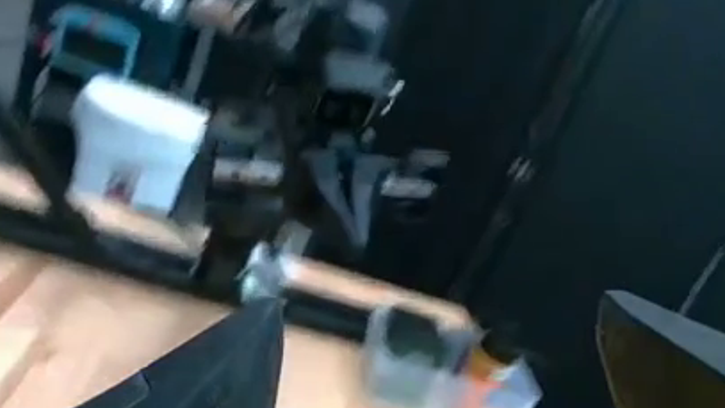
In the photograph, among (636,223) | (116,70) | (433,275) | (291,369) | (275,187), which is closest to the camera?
(275,187)

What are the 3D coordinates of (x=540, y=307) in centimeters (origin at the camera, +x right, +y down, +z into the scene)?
(44.5, 25.8, 142.2)

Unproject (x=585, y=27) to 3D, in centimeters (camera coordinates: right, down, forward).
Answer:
(49.1, -38.8, 126.5)

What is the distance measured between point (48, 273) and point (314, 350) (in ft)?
0.973

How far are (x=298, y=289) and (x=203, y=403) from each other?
70.6 cm

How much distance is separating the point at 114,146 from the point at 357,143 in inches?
77.95

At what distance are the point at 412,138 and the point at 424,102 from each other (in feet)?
0.321

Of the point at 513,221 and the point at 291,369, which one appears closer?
the point at 291,369

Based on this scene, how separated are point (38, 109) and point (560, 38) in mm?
2369

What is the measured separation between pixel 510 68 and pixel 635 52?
273mm

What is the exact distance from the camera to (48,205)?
0.614 metres

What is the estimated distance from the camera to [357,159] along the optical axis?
42.3 centimetres

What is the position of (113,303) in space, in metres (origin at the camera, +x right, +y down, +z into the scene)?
(-0.260, 0.104, 0.606)

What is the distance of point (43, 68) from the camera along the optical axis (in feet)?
8.691

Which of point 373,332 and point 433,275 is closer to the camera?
point 373,332

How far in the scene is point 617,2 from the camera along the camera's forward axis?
4.019 feet

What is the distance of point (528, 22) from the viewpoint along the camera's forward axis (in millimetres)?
1347

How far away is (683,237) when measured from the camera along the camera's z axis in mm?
1340

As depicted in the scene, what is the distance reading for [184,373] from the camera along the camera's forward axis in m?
0.074

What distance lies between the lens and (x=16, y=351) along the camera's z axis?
491mm

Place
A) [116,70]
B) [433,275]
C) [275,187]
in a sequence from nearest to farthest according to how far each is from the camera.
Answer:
[275,187]
[433,275]
[116,70]

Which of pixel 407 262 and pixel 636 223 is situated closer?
pixel 636 223

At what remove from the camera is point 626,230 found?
134.8 cm
